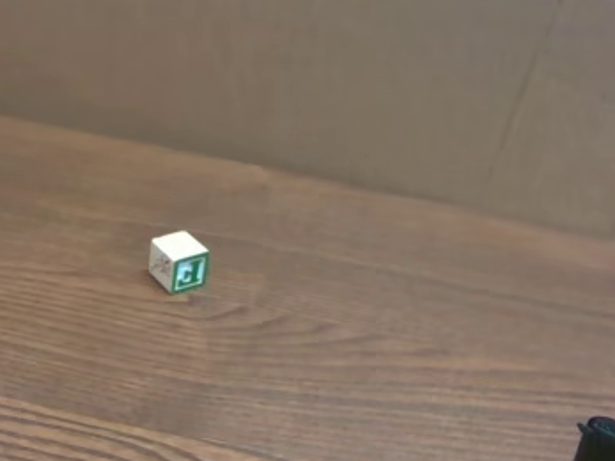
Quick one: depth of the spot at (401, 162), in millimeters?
618 millimeters

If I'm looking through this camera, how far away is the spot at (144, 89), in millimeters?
611 millimeters

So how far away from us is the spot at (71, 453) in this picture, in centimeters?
26.8 centimeters

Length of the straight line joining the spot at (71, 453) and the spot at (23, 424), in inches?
1.2 inches

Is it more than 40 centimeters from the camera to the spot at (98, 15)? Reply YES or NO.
YES

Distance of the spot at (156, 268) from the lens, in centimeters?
39.7 centimeters

